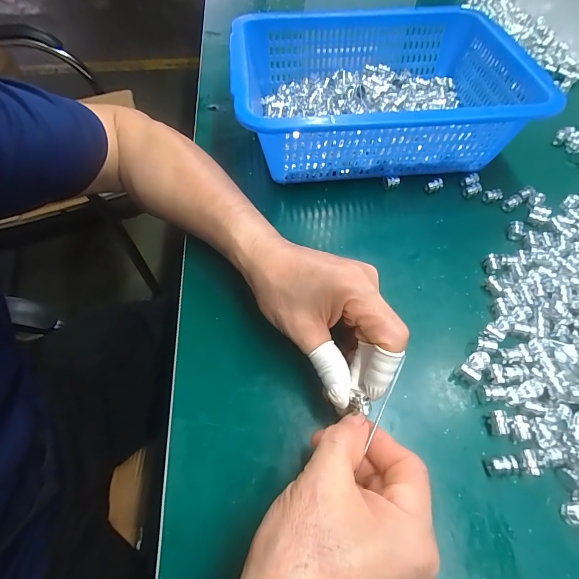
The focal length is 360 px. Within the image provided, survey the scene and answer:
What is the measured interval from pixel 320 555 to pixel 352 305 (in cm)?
12.6

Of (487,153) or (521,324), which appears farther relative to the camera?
(487,153)

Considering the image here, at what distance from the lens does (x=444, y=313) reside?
31.4cm

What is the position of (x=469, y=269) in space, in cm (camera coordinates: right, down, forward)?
(17.1, -1.9, 34.2)

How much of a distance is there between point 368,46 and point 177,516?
53.9cm

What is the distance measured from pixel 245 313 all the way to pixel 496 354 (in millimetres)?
203

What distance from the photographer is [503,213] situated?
0.38 metres

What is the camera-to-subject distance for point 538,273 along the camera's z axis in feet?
1.06

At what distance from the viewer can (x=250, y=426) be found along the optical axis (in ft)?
0.85

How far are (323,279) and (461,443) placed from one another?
6.18 inches

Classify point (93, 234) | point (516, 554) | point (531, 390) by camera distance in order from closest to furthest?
point (516, 554)
point (531, 390)
point (93, 234)

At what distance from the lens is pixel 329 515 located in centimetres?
16.7

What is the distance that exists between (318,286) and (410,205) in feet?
0.71

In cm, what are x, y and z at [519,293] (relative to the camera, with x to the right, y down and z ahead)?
(19.9, 0.4, 31.2)

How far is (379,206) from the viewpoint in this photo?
1.297 feet

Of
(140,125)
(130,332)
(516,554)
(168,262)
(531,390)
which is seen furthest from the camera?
(168,262)

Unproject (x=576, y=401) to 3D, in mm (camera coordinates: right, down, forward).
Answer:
(202, 79, 253)

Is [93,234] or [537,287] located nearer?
[537,287]

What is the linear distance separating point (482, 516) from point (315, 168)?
32.0 cm

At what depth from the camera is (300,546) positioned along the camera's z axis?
0.16 m

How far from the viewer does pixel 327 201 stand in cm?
40.0

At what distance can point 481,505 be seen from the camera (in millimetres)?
235

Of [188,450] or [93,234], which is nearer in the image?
[188,450]
